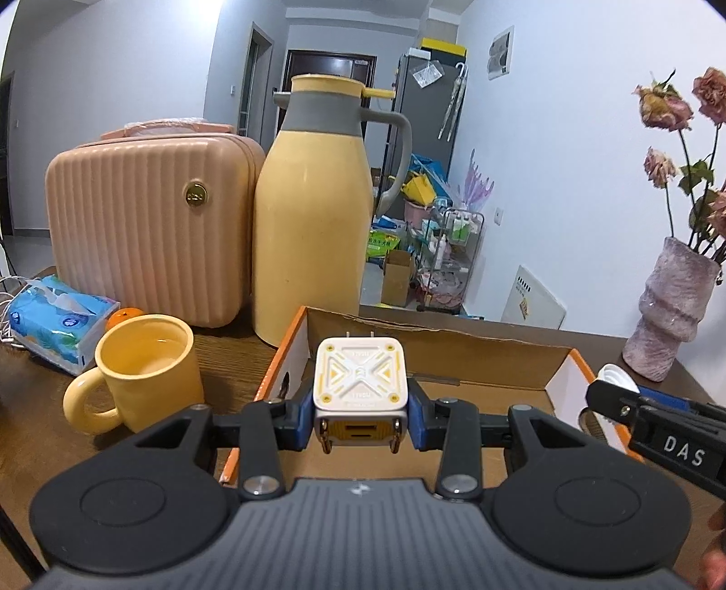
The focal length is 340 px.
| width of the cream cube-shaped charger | 37 millimetres |
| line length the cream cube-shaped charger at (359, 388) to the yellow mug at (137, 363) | 270 millimetres |
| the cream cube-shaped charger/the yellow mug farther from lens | the yellow mug |
